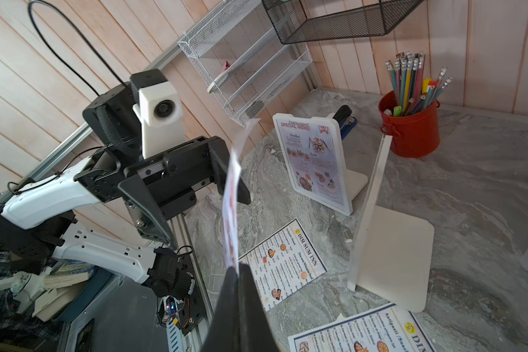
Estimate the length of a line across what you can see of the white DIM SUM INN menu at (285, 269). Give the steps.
Real size ≈ 13.2 cm
Opposite edges: (265, 240), (298, 289)
Apparent size = √((298 − 265)² + (289 − 240)²) = 59 px
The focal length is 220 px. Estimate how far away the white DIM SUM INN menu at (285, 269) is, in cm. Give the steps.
Depth = focal length × real size ÷ apparent size = 220 × 13.2 ÷ 59 = 49.2 cm
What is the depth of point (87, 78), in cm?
63.7
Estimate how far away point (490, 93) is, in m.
0.460
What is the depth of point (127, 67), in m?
0.668
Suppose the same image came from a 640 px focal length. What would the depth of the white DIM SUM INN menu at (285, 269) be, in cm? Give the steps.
Depth = focal length × real size ÷ apparent size = 640 × 13.2 ÷ 59 = 143.2 cm
